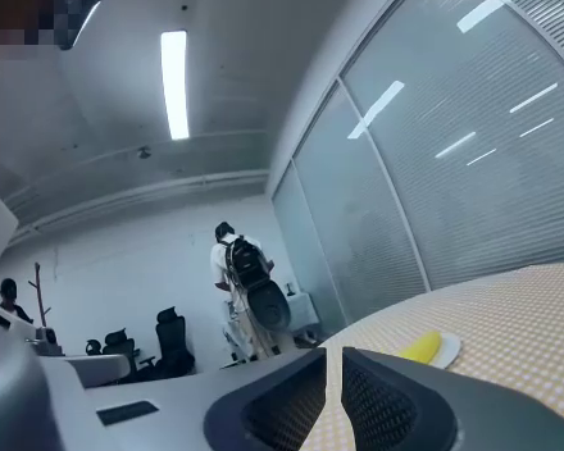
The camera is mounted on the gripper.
In this picture, how far from the camera is the corn cob located at 427,346?
a. 0.16 meters
b. 0.45 meters
c. 0.27 meters
=> c.
From this vantage point, how far off is point 301,112?
a. 0.68 meters
b. 1.91 meters
c. 1.14 meters
=> b.
What depth does the camera see point 336,324 at?
a. 1.97 meters
b. 4.21 meters
c. 9.02 meters
d. 0.92 meters
=> a.
